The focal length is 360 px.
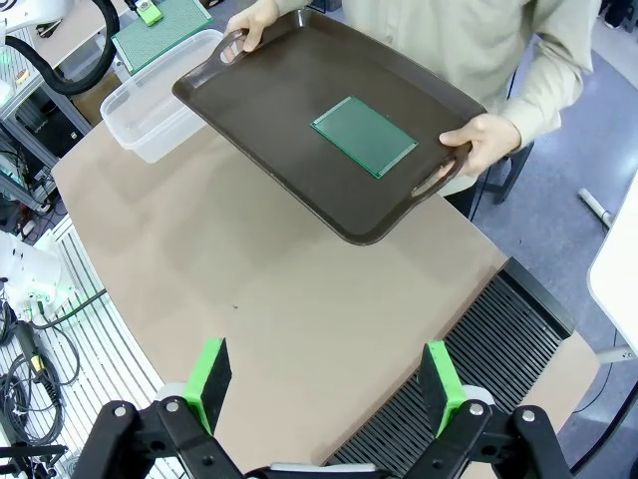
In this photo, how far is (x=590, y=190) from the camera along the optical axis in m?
1.578

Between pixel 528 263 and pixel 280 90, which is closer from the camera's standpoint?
pixel 280 90

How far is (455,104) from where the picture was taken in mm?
474

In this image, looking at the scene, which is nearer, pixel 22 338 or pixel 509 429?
pixel 509 429

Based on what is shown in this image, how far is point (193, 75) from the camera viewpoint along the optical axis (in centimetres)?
50.1

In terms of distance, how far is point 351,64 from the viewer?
523 millimetres

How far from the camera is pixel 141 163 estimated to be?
27.75 inches

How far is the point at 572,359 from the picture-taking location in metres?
0.521

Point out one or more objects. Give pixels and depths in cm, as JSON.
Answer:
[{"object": "tray", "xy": [268, 91], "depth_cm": 50.6}, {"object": "black rack", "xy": [478, 339], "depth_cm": 53.4}]

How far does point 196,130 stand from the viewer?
71.6 centimetres

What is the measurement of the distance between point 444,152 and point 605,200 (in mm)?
1837

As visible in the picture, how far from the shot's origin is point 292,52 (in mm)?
537

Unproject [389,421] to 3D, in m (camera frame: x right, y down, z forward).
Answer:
(0.109, 0.266, 0.501)

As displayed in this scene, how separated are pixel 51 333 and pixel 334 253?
0.757m

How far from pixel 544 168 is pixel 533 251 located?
51.5cm

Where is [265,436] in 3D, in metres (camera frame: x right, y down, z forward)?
(-0.086, 0.304, 0.520)

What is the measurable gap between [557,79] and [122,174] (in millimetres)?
852

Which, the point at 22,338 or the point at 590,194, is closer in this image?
the point at 22,338
